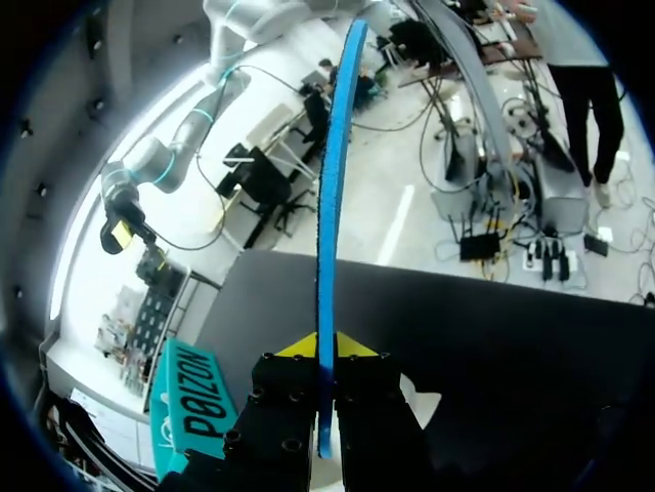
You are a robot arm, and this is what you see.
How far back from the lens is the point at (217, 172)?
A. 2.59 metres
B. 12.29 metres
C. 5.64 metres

A

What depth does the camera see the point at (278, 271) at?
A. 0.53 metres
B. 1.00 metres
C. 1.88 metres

A

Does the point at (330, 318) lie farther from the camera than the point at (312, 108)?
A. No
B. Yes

A

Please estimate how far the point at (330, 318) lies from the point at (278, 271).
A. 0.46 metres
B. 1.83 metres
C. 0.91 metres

A

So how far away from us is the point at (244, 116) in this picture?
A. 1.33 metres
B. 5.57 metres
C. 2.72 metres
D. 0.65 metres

C

